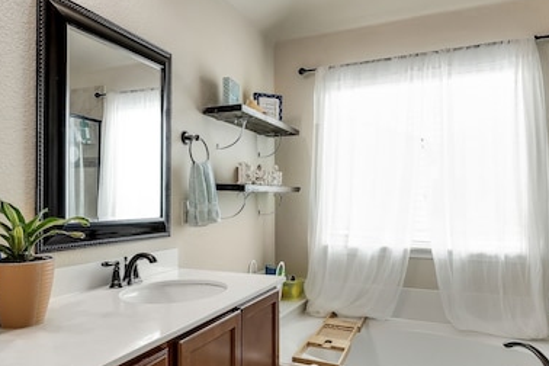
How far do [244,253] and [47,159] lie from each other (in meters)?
1.57

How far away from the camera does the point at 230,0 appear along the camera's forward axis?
2594mm

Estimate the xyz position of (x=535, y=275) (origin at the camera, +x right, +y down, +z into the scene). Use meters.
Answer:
(1.48, 0.53, 2.50)

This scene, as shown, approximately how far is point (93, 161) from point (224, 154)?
3.39ft

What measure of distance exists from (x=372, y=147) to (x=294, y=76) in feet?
2.72

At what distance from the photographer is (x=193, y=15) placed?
88.5 inches

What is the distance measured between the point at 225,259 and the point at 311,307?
0.80m

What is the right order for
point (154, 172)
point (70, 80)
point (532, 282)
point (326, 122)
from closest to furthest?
point (70, 80) < point (154, 172) < point (532, 282) < point (326, 122)

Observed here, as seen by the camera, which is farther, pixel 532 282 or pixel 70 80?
pixel 532 282

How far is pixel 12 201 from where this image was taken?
49.2 inches

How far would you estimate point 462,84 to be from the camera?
2723mm

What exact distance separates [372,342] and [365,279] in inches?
15.3

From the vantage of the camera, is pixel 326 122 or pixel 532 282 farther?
pixel 326 122

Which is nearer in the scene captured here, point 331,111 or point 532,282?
point 532,282

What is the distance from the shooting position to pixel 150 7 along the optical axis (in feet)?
6.27

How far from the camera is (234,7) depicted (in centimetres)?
267

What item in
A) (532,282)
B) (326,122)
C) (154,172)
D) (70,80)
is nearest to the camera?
(70,80)

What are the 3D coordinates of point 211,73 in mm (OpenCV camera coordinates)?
(-366, -619, 2399)

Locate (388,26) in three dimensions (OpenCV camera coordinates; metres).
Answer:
(0.77, -1.06, 2.99)

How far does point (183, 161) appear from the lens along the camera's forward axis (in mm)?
2137

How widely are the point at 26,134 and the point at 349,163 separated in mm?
2059

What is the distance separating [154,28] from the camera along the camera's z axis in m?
1.94

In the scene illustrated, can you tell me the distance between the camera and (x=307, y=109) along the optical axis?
3160 mm
